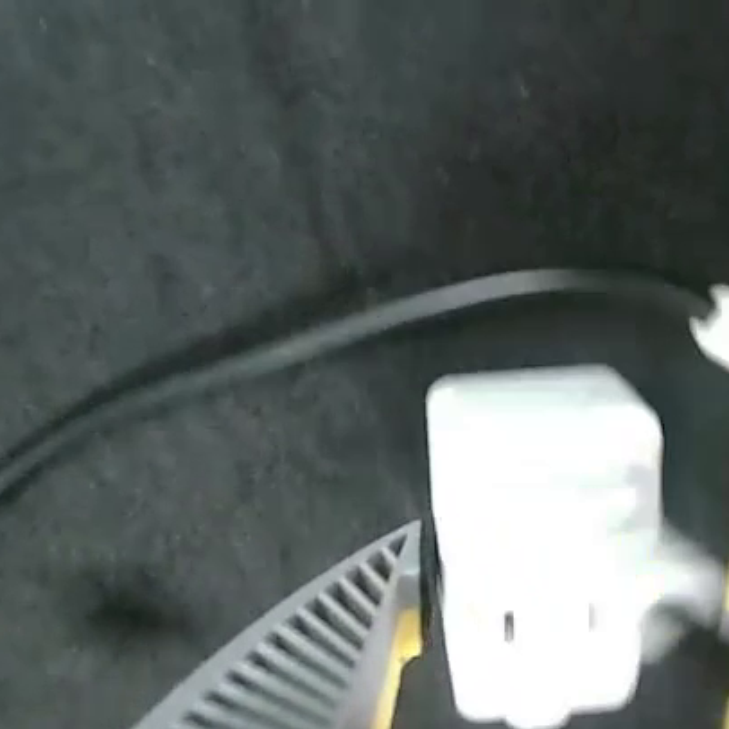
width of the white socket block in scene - 1.1 inches.
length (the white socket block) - 1.9 inches.
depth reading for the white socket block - 4.1 inches.
